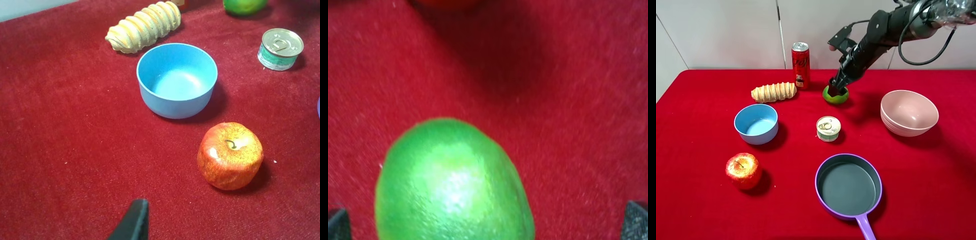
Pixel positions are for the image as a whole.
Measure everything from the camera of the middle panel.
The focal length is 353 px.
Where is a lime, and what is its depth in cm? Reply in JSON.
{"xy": [455, 203], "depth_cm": 12.5}
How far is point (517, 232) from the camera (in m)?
0.13
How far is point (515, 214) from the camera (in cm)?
13.3
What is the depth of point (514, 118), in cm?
19.8
